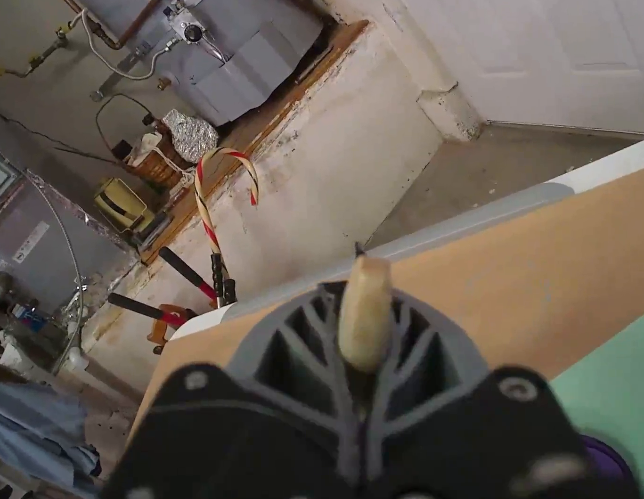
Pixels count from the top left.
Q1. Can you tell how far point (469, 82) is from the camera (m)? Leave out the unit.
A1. 1.542

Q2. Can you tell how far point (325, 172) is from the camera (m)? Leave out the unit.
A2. 1.624

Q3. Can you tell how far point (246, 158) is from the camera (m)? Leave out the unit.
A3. 1.407

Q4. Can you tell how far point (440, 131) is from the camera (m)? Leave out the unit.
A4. 1.806

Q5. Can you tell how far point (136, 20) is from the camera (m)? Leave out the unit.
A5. 1.384

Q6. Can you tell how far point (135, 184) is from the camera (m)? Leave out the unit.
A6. 1.888

